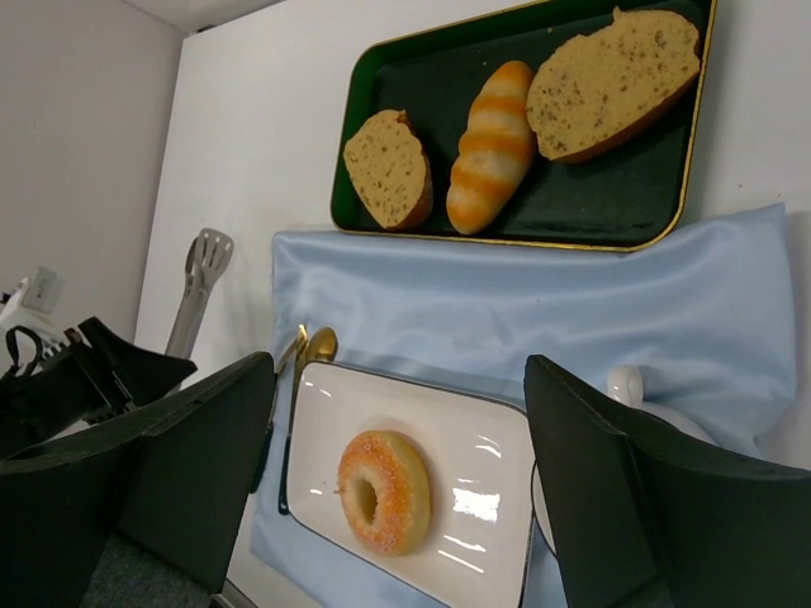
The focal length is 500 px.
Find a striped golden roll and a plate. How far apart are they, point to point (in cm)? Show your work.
Striped golden roll: at (497, 145), depth ≈ 35.5 cm
Plate: at (472, 442), depth ≈ 36.3 cm
Difference across the image ≈ 21.5 cm
Depth difference = 36.3 − 35.5 = 0.8 cm
Straight-line distance = √(difference across the image² + depth difference²) = √(21.5² + 0.8²) = 21.5 cm
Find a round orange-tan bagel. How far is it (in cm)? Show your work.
Pixel: (384, 488)
Edge pixels: (384, 431), (384, 555)
Apparent size = 555 − 431 = 124 px
Physical size ≈ 9.3 cm
Depth = focal length × physical size / apparent size = 500 × 9.3 / 124 = 37.5 cm
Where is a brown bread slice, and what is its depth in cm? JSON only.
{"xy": [603, 88], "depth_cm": 31.9}
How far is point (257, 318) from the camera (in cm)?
58.2
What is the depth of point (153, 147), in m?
0.78
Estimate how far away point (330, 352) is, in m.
0.49
